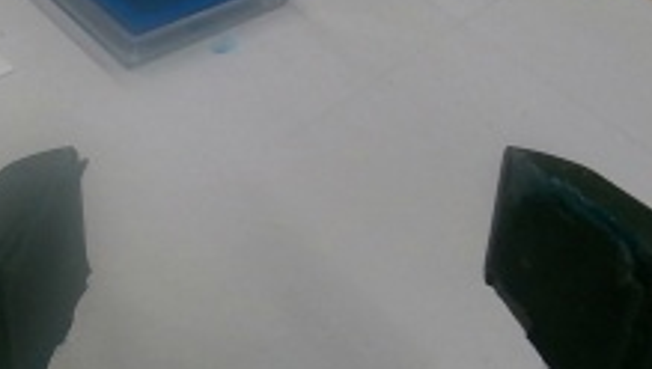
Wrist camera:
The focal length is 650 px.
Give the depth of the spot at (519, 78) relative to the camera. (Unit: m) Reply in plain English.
Depth: 0.297 meters.
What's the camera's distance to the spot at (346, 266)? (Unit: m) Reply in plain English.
Approximately 0.194 meters.
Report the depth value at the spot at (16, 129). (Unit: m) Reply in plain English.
I'd say 0.182 meters.
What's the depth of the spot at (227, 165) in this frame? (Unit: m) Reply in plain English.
Roughly 0.204 meters.
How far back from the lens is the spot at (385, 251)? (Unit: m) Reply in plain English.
I'd say 0.204 meters.
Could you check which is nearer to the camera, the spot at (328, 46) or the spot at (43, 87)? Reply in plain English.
The spot at (43, 87) is closer to the camera.
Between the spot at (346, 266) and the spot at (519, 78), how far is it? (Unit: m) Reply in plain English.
Around 0.147 meters, point to point.
